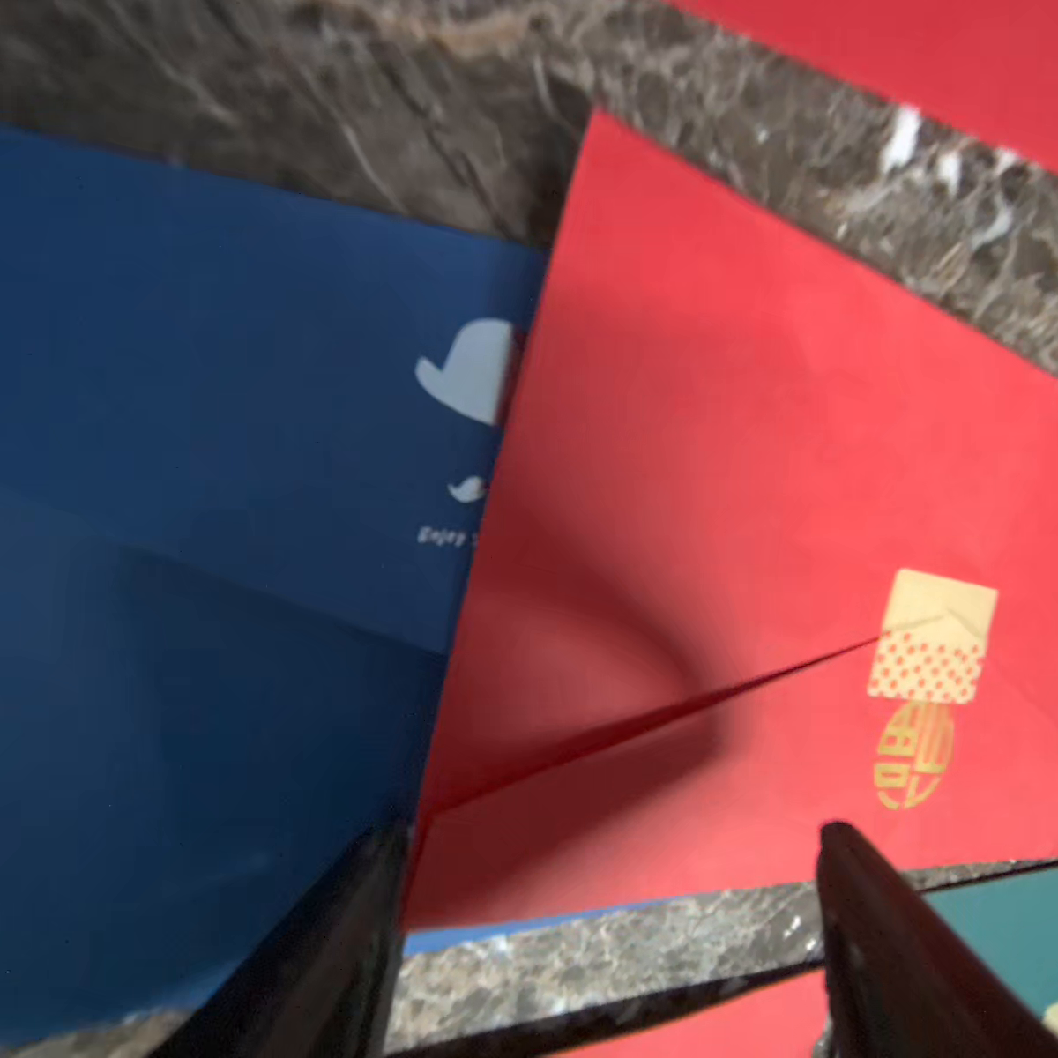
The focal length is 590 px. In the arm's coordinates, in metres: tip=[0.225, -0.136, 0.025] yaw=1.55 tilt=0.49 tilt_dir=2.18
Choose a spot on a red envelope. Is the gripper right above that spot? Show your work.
Red envelope: at (775, 438)
Spot straight below the gripper: (575, 808)
Gap right in the image ~ 0.039 m
Gap up in the image ~ 0.060 m
Image right, in the arm's axes = (cos(yaw), sin(yaw)) = (cos(1.55), sin(1.55)) = (0.021, 1.000)
Image up, in the arm's axes = (-sin(yaw), cos(yaw)) = (-1.000, 0.021)
Move = gap right * image right + gap up * image up = 0.039 * (0.021, 1.000) + 0.060 * (-1.000, 0.021) = (-0.059, 0.040) m
New position = tip + move = (0.225, -0.136) + (-0.059, 0.040) = (0.166, -0.096) m
Distance to move = sqrt((-0.059)**2 + 0.040**2) = 0.071 m
Lined up (within 0.02 m)? 0.071 >= 0.02, so no
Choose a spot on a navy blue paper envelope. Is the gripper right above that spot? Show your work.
Navy blue paper envelope: at (158, 346)
Spot straight below the gripper: (575, 808)
Gap right in the image ~ -0.053 m
Gap up in the image ~ 0.073 m
Image right, in the arm's axes = (cos(yaw), sin(yaw)) = (cos(1.55), sin(1.55)) = (0.021, 1.000)
Image up, in the arm's axes = (-sin(yaw), cos(yaw)) = (-1.000, 0.021)
Move = gap right * image right + gap up * image up = -0.053 * (0.021, 1.000) + 0.073 * (-1.000, 0.021) = (-0.074, -0.051) m
New position = tip + move = (0.225, -0.136) + (-0.074, -0.051) = (0.151, -0.187) m
Distance to move = sqrt((-0.074)**2 + (-0.051)**2) = 0.090 m
Lined up (within 0.02 m)? 0.090 >= 0.02, so no
